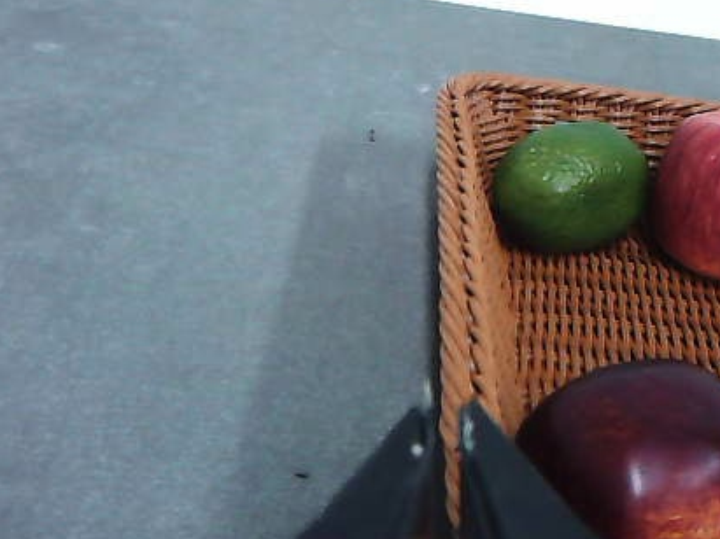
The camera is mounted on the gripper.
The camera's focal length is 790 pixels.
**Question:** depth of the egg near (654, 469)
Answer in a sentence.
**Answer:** The egg near (654, 469) sits 18.8 cm from the camera.

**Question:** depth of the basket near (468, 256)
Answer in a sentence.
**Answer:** The basket near (468, 256) sits 25.9 cm from the camera.

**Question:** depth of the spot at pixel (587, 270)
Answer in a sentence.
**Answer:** The spot at pixel (587, 270) sits 35.0 cm from the camera.

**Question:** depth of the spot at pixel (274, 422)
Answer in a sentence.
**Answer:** The spot at pixel (274, 422) sits 28.2 cm from the camera.

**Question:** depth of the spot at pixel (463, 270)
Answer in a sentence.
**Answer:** The spot at pixel (463, 270) sits 25.2 cm from the camera.

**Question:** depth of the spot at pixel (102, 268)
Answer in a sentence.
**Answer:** The spot at pixel (102, 268) sits 34.4 cm from the camera.

